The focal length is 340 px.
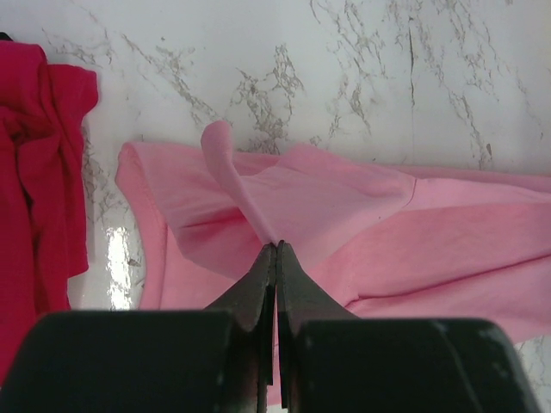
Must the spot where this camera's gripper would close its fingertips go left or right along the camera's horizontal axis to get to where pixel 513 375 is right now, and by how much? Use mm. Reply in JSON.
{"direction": "right", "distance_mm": 24}

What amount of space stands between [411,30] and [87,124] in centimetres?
34.7

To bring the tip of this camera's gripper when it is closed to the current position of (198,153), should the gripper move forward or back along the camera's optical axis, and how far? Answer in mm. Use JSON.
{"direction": "forward", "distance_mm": 147}

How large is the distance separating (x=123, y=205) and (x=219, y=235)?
3.58 inches

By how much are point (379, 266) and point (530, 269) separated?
0.23 metres

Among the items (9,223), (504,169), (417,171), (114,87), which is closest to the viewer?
(9,223)

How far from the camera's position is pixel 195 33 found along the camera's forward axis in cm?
30.4

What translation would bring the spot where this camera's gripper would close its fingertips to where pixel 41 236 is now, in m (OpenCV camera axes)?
(-0.159, 0.001, 0.075)

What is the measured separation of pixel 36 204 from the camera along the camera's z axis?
0.734ft

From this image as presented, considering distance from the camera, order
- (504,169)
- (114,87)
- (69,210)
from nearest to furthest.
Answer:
(69,210) → (114,87) → (504,169)

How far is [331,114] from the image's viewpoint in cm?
34.6

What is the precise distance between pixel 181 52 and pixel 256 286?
27.5 centimetres

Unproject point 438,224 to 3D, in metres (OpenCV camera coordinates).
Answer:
(0.182, 0.019, 0.387)

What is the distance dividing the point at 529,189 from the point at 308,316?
1.476 feet

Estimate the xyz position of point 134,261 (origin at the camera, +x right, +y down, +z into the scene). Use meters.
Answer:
(-0.127, 0.047, 0.292)

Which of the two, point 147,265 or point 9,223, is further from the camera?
point 147,265

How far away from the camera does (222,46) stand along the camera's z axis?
1.023 ft

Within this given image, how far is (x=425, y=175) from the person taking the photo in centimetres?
36.8

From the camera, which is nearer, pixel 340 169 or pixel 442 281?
pixel 340 169

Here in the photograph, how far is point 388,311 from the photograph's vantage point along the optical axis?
0.35m

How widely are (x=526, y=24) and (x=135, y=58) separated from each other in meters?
0.47

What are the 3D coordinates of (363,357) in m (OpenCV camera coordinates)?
(0.008, 0.014, 0.032)

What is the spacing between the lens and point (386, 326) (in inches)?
1.33

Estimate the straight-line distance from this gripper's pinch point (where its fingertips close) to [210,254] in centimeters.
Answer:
12.9

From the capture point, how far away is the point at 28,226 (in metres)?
0.22

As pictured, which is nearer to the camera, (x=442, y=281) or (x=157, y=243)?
(x=157, y=243)

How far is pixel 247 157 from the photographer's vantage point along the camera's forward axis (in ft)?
1.03
